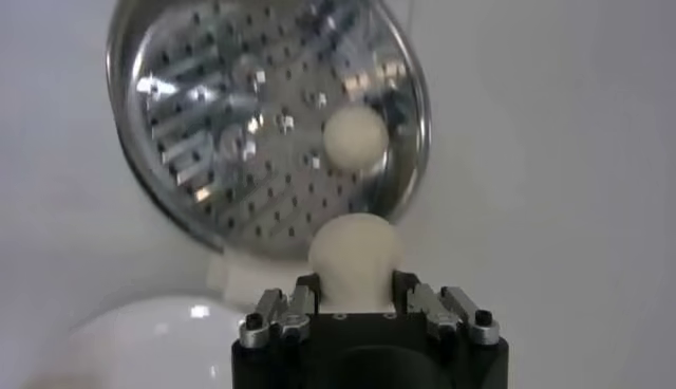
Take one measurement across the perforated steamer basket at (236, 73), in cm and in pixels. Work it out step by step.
True size ≈ 28.9 cm
Edges: (118, 128), (429, 128)
Size in pixels = 429 − 118 = 311 px
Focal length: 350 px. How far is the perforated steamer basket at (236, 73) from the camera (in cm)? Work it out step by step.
Depth = focal length × true size / size in pixels = 350 × 28.9 / 311 = 32.5 cm
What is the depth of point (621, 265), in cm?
67.5
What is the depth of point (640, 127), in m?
0.709
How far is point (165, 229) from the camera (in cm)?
43.9
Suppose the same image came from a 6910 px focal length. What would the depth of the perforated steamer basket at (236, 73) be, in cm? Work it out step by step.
Depth = focal length × true size / size in pixels = 6910 × 28.9 / 311 = 642.1 cm
